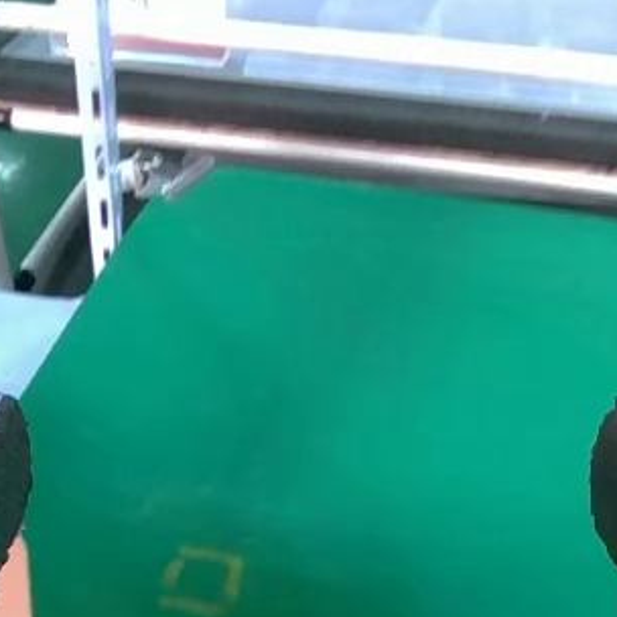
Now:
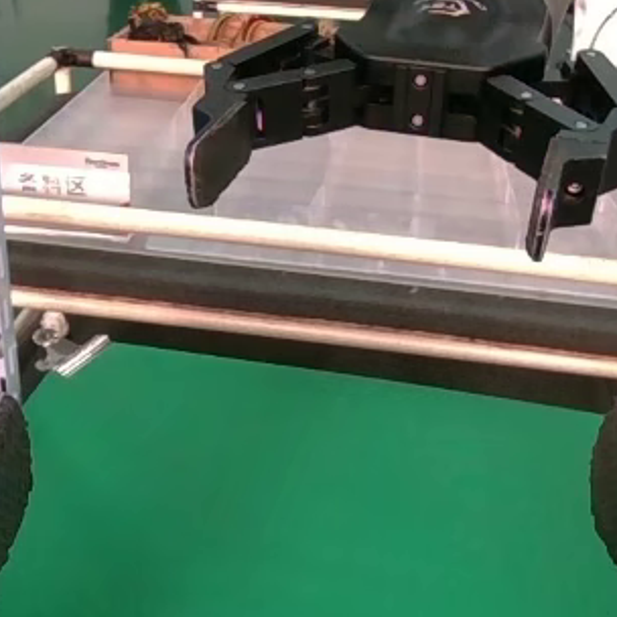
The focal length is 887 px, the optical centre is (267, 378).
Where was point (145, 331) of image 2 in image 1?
[247, 159]
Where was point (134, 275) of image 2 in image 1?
[233, 100]
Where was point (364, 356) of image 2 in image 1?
[484, 192]
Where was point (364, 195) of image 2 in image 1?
[480, 16]
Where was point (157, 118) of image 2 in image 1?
out of view
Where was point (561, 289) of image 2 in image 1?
out of view
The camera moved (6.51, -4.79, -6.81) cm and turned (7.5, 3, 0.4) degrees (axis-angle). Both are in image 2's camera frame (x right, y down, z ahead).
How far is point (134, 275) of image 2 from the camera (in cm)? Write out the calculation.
Same point in image 1: (233, 100)
Lens distortion: small
With the camera's turn undone = (233, 100) rotated by (-7.5, -3, -0.4) degrees = (187, 223)
Parallax in x = 187 - 134 = 53 px
Pixels from centre = 187 - 267 = -80 px
Depth = (focal length × move right - pixels from centre × move ahead) / parallax = (887 × 6.51 - (-80) × (-6.81)) / 53 = (5774.37 - 544.8) / 53 = 5229.57 / 53 = 98.7 cm
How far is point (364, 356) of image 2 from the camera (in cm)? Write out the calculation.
Same point in image 1: (484, 192)
Lens distortion: small
With the camera's turn undone = (484, 192) rotated by (-7.5, -3, -0.4) degrees = (431, 311)
Parallax in x = 431 - 364 = 67 px
Pixels from centre = 431 - 267 = 164 px
Depth = (focal length × move right - pixels from centre × move ahead) / parallax = (887 × 6.51 - 164 × (-6.81)) / 67 = (5774.37 - (-1116.84)) / 67 = 6891.21 / 67 = 102.9 cm
